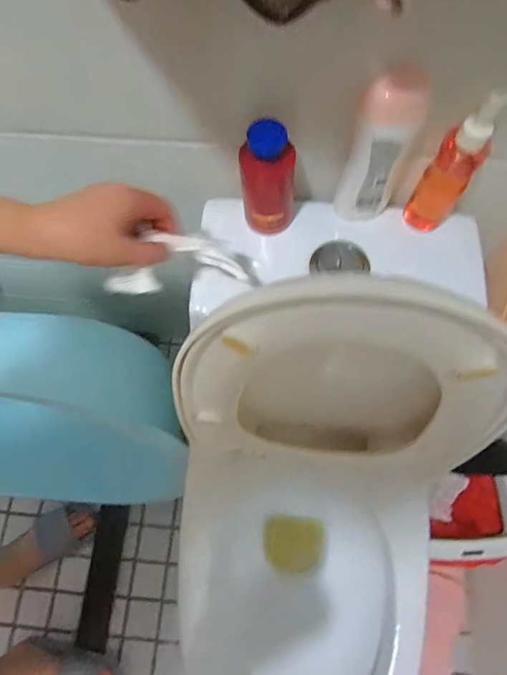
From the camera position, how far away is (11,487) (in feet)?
3.29

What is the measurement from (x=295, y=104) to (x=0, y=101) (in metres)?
0.32

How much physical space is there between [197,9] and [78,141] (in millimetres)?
219

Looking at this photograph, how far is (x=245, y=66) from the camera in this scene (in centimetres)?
37.8

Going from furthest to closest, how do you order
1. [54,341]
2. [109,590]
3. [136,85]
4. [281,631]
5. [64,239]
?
[109,590], [54,341], [281,631], [136,85], [64,239]

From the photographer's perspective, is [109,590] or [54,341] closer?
[54,341]

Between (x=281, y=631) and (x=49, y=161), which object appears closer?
(x=49, y=161)

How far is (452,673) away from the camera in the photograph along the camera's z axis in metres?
0.93

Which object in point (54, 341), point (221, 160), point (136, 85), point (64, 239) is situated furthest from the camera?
point (54, 341)

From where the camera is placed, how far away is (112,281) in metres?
0.41

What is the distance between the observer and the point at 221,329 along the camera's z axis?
0.34 metres

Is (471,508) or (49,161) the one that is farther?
(471,508)

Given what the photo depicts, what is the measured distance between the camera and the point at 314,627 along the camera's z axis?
28.00 inches

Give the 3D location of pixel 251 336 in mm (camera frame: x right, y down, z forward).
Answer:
(-1, -1, 348)

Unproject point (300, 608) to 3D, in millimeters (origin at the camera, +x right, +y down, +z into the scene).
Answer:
(82, 474, 727)

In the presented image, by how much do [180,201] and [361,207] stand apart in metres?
0.22

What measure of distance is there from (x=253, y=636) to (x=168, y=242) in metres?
0.70

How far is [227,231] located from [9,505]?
0.91 m

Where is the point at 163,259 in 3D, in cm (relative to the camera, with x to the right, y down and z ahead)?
(-8.5, -7.4, 39.4)

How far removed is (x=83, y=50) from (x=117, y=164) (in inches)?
5.03

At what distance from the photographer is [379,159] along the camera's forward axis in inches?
16.04

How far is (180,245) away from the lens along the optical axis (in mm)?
400

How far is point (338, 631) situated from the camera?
2.431 feet
